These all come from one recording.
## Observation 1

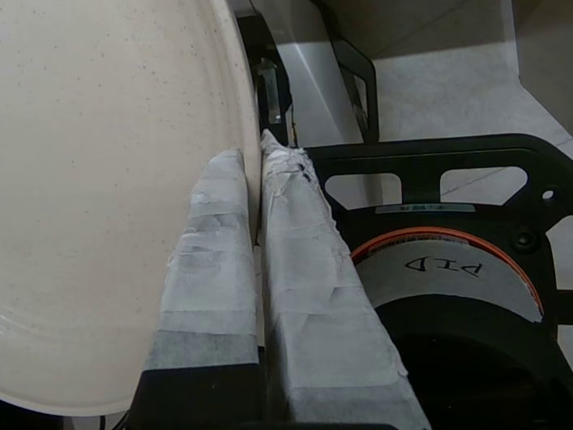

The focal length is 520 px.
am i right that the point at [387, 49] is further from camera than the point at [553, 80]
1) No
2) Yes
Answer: 2)
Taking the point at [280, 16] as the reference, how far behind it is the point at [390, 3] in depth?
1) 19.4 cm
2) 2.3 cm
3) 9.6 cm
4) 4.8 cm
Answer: 1)
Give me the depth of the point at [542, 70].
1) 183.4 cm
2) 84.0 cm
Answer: 2)
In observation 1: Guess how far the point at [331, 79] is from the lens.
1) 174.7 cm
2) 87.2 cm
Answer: 2)
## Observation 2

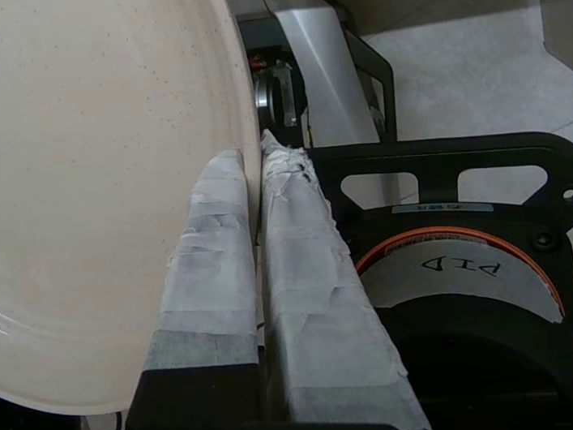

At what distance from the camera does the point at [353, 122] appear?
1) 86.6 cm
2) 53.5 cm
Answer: 1)
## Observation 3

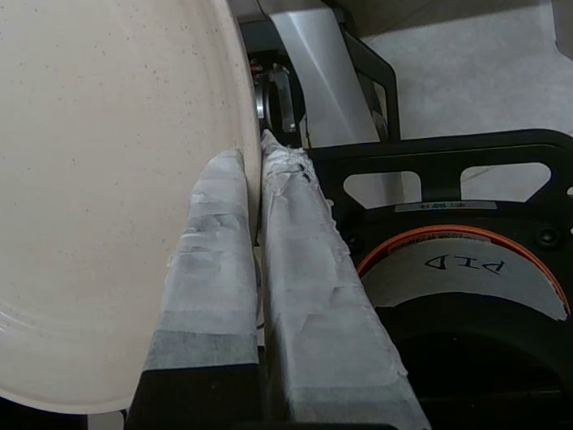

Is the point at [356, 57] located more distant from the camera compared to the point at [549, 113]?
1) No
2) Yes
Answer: 1)
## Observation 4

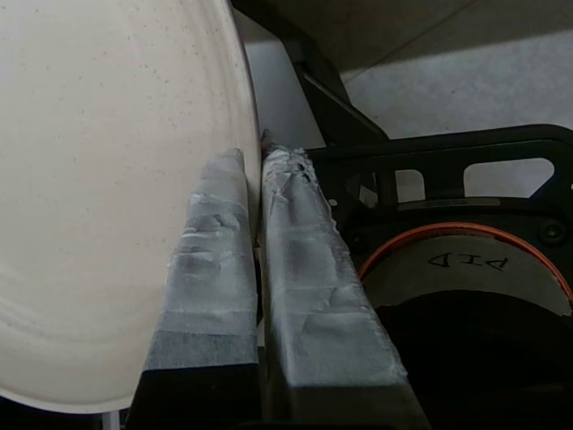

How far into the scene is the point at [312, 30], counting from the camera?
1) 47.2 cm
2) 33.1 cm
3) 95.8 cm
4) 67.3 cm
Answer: 4)
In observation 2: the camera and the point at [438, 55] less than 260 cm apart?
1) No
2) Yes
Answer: 2)
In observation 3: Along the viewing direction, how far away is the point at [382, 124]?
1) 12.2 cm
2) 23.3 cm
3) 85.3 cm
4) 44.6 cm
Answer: 3)
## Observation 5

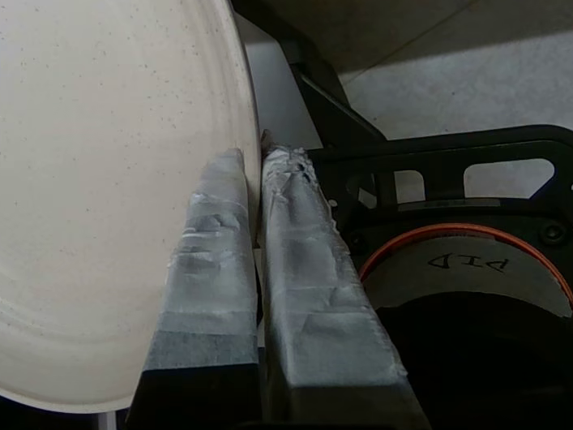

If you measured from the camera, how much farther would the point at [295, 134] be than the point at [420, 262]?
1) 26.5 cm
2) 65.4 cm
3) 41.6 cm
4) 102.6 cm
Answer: 1)
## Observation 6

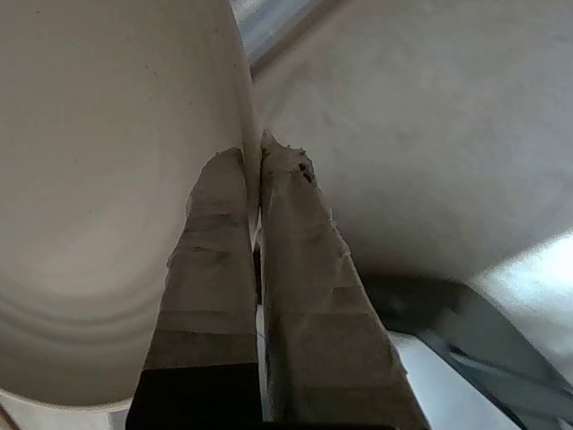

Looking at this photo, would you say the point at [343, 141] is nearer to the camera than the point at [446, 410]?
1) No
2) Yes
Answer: 1)
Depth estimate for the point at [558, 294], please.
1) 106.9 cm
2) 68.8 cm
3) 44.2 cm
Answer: 2)
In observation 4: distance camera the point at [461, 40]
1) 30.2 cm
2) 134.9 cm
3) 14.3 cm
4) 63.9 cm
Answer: 4)
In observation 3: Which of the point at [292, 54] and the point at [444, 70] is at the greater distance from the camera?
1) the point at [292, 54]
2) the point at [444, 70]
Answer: 2)
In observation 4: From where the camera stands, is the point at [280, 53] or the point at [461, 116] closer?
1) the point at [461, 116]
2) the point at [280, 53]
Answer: 2)
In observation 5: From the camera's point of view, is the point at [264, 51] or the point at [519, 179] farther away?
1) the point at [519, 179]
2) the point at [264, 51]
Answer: 1)
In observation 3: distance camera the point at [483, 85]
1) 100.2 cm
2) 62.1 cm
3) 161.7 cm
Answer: 1)
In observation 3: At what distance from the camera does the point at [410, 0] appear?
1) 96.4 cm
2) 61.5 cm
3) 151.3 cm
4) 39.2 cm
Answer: 1)
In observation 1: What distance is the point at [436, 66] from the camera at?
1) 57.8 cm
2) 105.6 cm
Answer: 2)
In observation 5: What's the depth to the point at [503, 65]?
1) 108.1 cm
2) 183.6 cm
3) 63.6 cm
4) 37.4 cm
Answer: 3)
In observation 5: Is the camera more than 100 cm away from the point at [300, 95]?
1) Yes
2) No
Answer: 2)
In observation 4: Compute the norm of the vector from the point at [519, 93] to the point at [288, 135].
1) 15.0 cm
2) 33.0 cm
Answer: 2)
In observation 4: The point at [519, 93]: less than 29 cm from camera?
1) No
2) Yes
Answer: 1)
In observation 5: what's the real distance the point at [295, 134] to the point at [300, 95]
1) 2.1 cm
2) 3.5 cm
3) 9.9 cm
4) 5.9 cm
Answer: 2)
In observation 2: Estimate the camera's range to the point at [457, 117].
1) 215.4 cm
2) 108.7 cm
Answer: 2)
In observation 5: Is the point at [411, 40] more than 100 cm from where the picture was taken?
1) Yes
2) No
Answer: 2)
